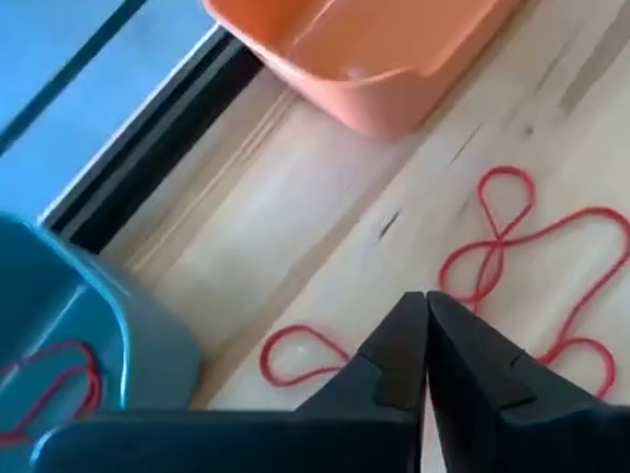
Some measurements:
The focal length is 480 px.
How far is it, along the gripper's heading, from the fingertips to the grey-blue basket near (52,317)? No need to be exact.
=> 4 inches
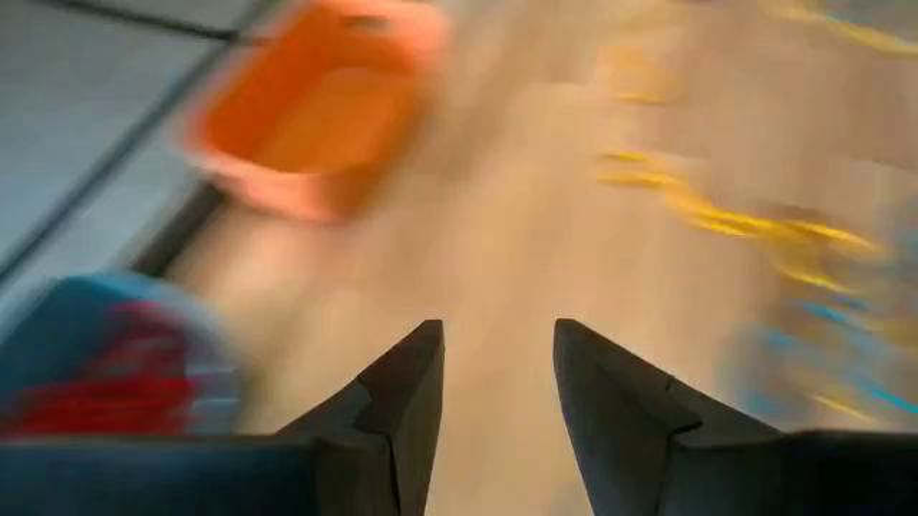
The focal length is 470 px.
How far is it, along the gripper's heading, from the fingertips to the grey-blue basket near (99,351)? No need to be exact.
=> 4 inches
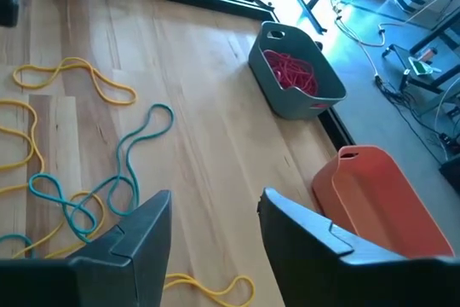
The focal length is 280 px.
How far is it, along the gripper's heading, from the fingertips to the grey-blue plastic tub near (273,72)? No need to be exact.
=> 12 inches
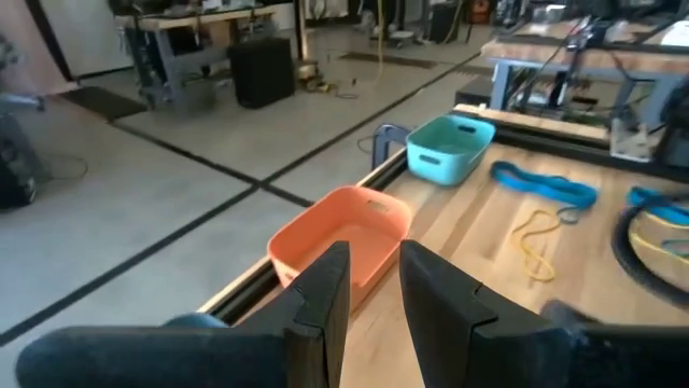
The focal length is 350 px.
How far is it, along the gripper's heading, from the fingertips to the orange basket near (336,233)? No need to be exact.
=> 12 inches
